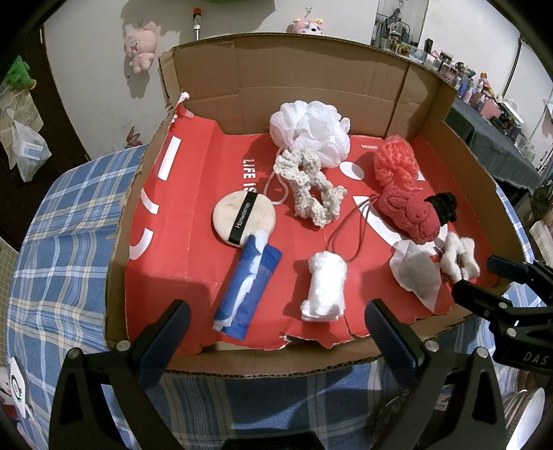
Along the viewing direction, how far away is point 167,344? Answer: 3.0 in
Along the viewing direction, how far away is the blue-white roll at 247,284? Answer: 5.4 in
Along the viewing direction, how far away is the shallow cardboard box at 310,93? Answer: 8.2 in
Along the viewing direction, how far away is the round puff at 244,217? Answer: 6.8 in
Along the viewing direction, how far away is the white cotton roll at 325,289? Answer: 5.3 in
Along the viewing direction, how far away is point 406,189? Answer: 7.4 in
